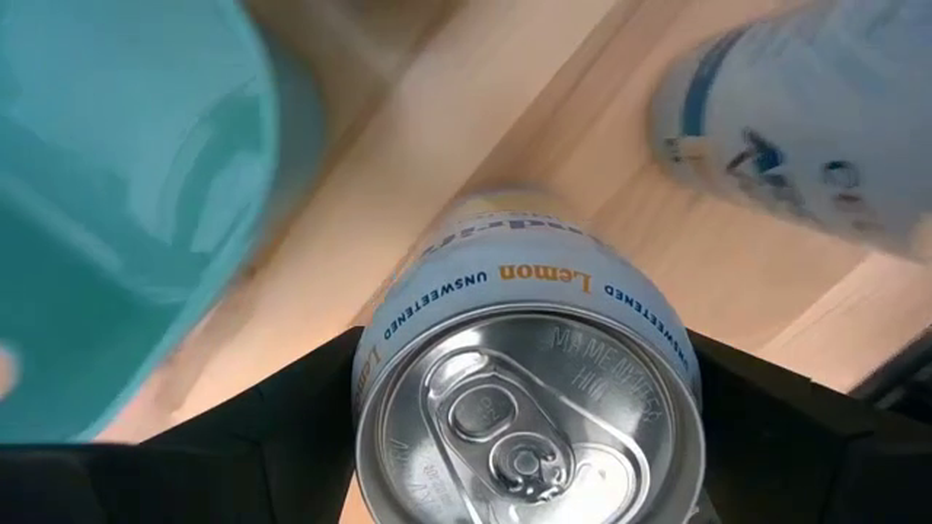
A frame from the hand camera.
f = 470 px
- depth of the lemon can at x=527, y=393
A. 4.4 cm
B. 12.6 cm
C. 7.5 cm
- C.
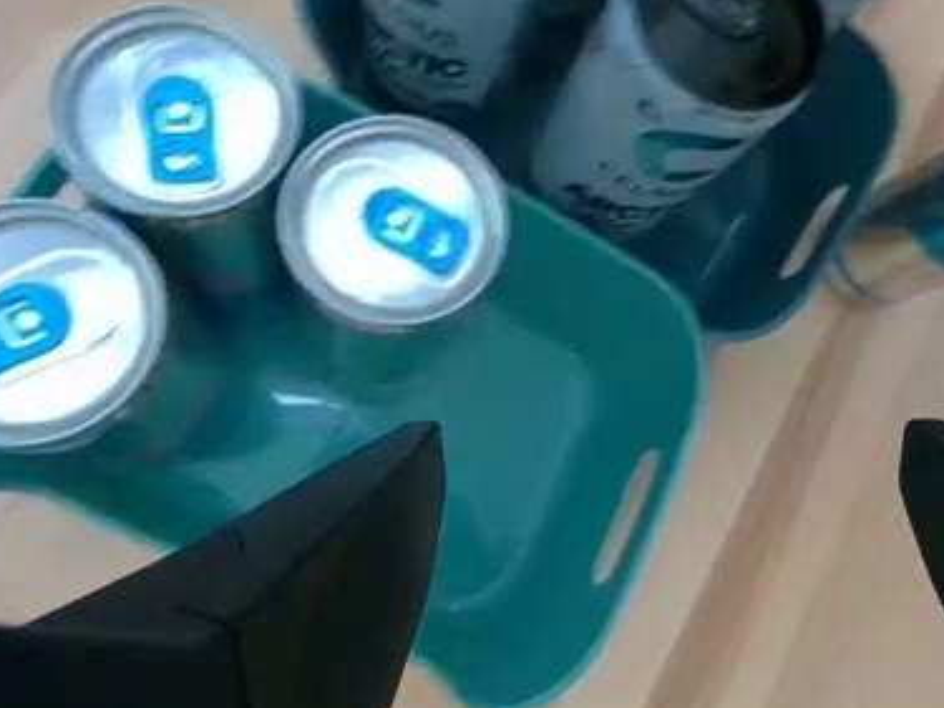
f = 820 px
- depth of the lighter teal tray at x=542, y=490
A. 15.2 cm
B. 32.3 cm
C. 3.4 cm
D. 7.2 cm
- B.
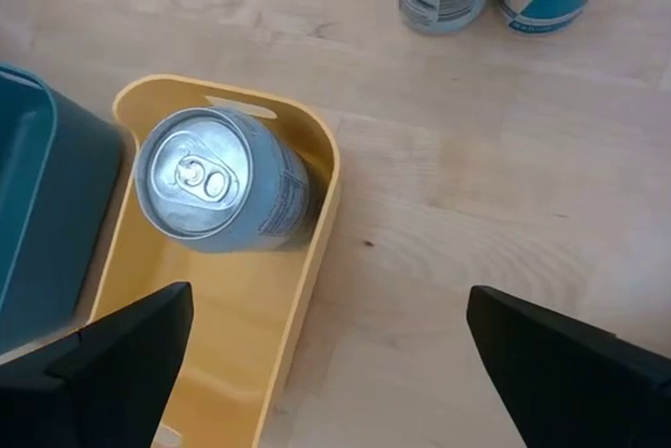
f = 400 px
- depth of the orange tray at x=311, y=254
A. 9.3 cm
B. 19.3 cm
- B.
